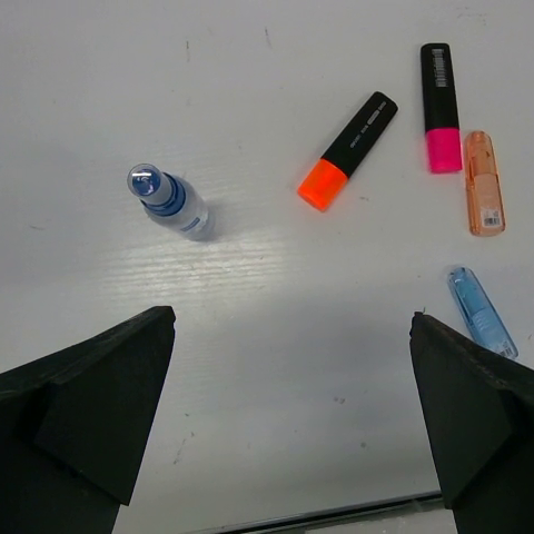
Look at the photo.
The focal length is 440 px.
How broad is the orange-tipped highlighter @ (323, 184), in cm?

Looks like 2.5 centimeters.

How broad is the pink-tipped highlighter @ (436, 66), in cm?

Looks like 2.5 centimeters.

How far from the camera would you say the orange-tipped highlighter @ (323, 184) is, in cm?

33.2 centimeters from the camera.

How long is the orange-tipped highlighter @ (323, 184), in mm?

Approximately 106 millimeters.

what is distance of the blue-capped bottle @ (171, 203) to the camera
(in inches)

About 9.3 inches.

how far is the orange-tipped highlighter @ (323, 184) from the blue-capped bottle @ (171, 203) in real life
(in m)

Somewhere around 0.133 meters.

